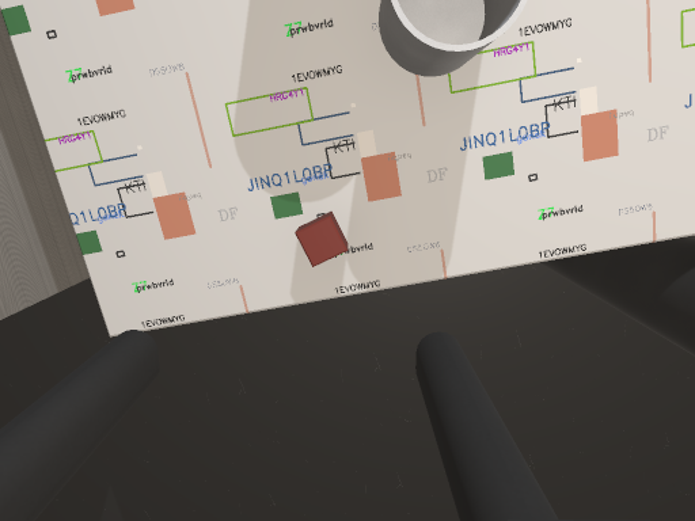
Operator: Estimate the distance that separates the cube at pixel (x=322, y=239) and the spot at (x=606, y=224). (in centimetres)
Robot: 20.2 centimetres
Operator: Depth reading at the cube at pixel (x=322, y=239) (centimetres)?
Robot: 29.7 centimetres
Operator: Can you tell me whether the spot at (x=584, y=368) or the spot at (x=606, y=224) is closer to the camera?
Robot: the spot at (x=606, y=224)
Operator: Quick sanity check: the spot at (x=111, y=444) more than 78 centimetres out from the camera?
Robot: yes
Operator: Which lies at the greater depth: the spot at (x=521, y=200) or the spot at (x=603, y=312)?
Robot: the spot at (x=603, y=312)
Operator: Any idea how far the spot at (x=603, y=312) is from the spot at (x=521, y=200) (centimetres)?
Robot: 90.2 centimetres
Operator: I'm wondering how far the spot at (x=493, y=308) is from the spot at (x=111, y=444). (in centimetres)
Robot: 102.8 centimetres
